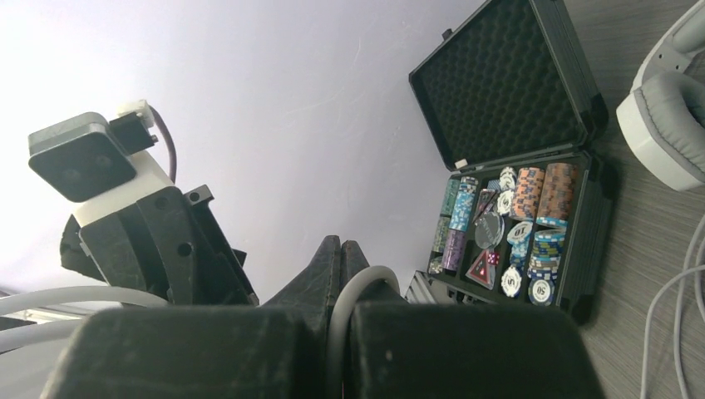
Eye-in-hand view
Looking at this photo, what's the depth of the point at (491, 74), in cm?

Estimated at 52.7 cm.

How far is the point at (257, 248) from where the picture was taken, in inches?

Its depth is about 31.4 in.

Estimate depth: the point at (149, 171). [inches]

The camera is 8.9 in from the point at (149, 171).

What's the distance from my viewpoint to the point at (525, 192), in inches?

It's about 18.6 in away.

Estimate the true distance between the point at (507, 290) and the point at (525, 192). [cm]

13.3 cm or so.

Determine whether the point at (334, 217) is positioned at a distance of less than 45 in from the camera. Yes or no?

Yes

